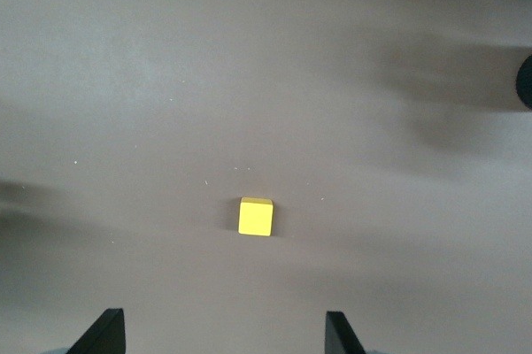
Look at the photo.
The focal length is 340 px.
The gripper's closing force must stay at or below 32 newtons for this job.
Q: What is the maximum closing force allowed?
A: The maximum closing force allowed is 32 newtons.
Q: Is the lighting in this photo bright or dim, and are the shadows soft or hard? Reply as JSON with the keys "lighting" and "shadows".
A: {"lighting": "dim", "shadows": "soft"}
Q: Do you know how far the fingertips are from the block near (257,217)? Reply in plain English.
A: 36.5 cm.
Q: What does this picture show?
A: A small yellow cube sits on a plain grey surface, with two dark gripper fingers at the bottom edge and part of a dark rounded object at the right edge.
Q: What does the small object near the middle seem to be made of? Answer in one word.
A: Plastic
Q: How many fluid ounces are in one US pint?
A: 16 US fluid ounces
